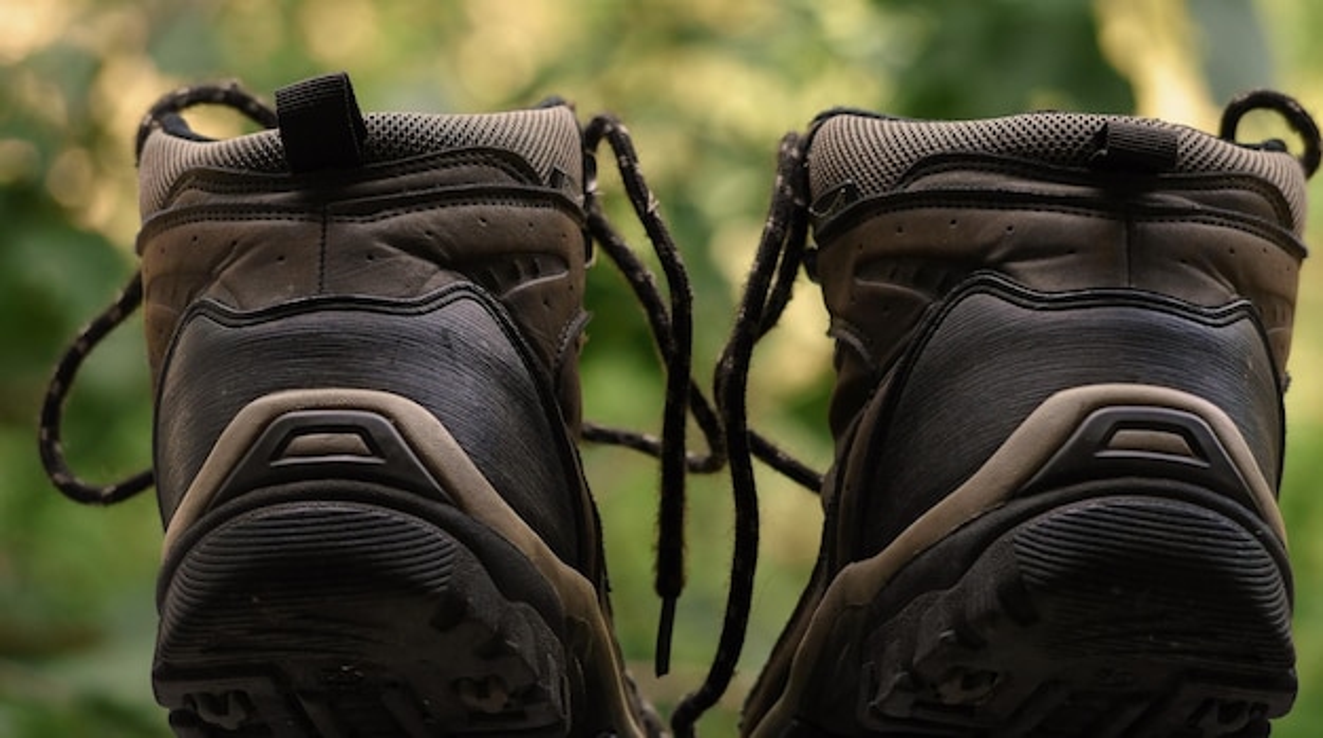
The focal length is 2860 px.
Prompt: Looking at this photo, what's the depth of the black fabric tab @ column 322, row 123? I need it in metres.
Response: The range from the camera to the black fabric tab @ column 322, row 123 is 0.503 m.

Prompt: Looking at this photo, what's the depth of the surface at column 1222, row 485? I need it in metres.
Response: The range from the camera to the surface at column 1222, row 485 is 0.485 m.

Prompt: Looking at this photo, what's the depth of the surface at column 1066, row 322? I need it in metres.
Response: The range from the camera to the surface at column 1066, row 322 is 0.500 m.

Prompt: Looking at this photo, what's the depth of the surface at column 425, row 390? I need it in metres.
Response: The range from the camera to the surface at column 425, row 390 is 0.492 m.

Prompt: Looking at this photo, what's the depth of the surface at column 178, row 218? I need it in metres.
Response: The range from the camera to the surface at column 178, row 218 is 0.520 m.

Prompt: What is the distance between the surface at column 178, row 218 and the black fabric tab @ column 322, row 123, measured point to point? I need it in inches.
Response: A straight line from the surface at column 178, row 218 to the black fabric tab @ column 322, row 123 would be 1.4 in long.

